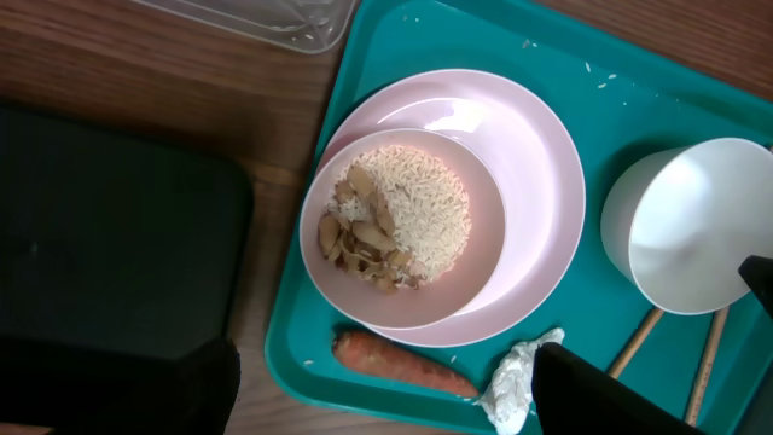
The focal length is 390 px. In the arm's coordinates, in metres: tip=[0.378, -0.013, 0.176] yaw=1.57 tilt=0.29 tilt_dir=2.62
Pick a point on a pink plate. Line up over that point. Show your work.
Pink plate: pixel (463, 103)
Where the gripper would land: (350, 222)
Gap right in the picture ≈ 0.075 m
Gap up in the picture ≈ 0.074 m
Picture right, in the arm's axes = (cos(yaw), sin(yaw)) = (cos(1.57), sin(1.57)) = (0.001, 1.000)
Picture up, in the arm's axes = (-sin(yaw), cos(yaw)) = (-1.000, 0.001)
Move = gap right × picture right + gap up × picture up = 0.075 × (0.001, 1.000) + 0.074 × (-1.000, 0.001) = (-0.074, 0.075) m
New position = tip + move = (0.378, -0.013) + (-0.074, 0.075) = (0.304, 0.062) m
Distance to move = √((-0.074)² + 0.075²) = 0.105 m
Already lined up (within 0.02 m)? 0.105 ≥ 0.02, so no
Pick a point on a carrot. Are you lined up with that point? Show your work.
Carrot: pixel (366, 352)
Where the gripper would land: (350, 222)
Gap right in the picture ≈ 0.010 m
Gap up in the picture ≈ -0.091 m
Picture right, in the arm's axes = (cos(yaw), sin(yaw)) = (cos(1.57), sin(1.57)) = (0.001, 1.000)
Picture up, in the arm's axes = (-sin(yaw), cos(yaw)) = (-1.000, 0.001)
Move = gap right × picture right + gap up × picture up = 0.010 × (0.001, 1.000) + (-0.091) × (-1.000, 0.001) = (0.091, 0.010) m
New position = tip + move = (0.378, -0.013) + (0.091, 0.010) = (0.469, -0.003) m
Distance to move = √(0.091² + 0.010²) = 0.092 m
Lined up (within 0.02 m)? 0.092 ≥ 0.02, so no
